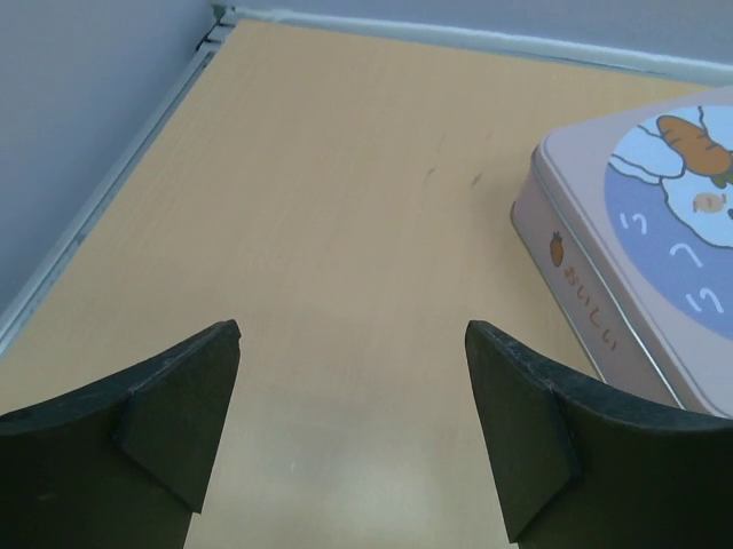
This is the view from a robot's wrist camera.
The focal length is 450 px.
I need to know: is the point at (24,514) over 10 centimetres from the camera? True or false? False.
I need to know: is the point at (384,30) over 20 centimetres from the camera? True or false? True.
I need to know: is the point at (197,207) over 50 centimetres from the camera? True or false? False.
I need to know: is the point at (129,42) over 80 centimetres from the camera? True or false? False.
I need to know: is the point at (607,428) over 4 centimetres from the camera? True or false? True.
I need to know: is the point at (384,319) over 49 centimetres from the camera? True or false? False.
